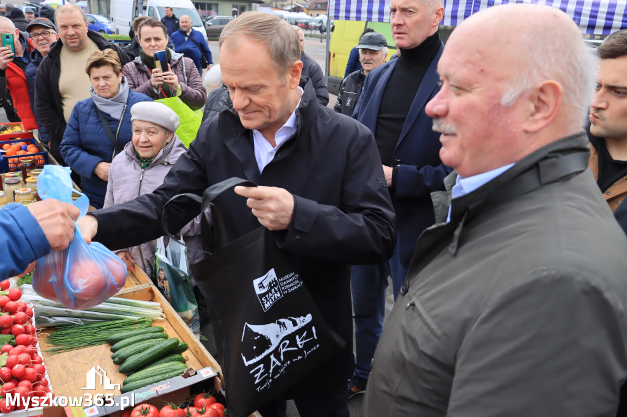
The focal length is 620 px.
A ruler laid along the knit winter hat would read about 20 centimeters.
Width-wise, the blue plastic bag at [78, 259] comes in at 18 centimeters.
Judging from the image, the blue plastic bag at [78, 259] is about 36 centimeters long.
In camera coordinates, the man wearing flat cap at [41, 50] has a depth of 401 centimeters.
